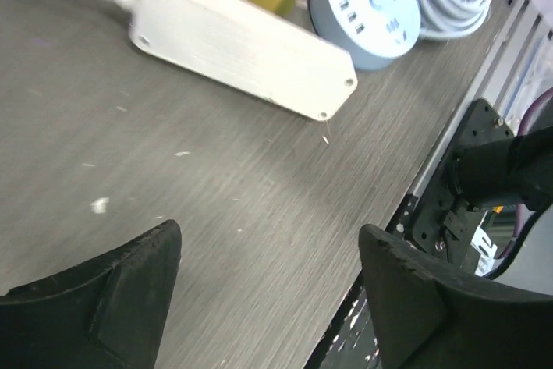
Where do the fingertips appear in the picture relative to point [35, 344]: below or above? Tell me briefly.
The fingertips appear above point [35, 344] in the picture.

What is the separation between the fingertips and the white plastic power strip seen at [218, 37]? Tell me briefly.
About 13.8cm from the white plastic power strip seen at [218, 37].

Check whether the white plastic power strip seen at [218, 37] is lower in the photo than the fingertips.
No.

